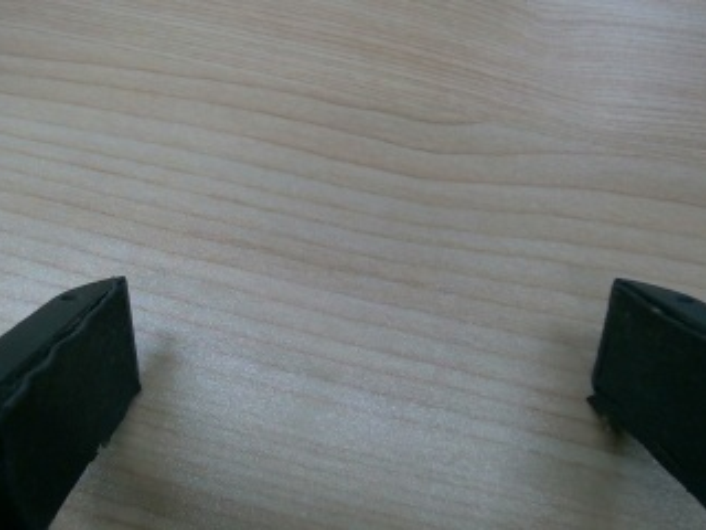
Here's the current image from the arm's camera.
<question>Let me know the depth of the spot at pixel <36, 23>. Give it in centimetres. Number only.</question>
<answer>13.9</answer>
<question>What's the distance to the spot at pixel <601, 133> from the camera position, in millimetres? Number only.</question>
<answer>129</answer>
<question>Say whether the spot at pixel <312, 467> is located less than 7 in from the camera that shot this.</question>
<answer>Yes</answer>
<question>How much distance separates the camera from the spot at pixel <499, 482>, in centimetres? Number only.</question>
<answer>9.0</answer>
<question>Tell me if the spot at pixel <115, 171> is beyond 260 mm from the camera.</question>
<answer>No</answer>
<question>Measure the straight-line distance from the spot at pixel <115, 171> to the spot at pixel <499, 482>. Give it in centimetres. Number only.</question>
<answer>11.0</answer>
